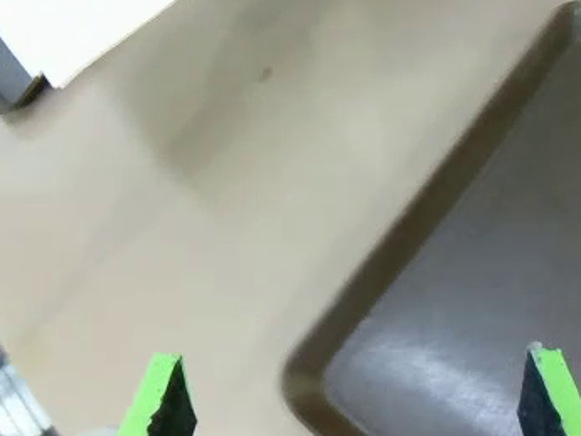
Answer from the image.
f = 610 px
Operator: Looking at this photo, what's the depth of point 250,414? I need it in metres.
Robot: ~0.45 m
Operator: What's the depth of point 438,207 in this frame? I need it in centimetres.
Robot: ~44 cm
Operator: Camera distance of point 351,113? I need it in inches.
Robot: ~20 in
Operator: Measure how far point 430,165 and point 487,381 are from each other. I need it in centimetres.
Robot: ~17 cm
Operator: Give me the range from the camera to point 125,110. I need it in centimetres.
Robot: ~65 cm
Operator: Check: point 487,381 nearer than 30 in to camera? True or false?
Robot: true
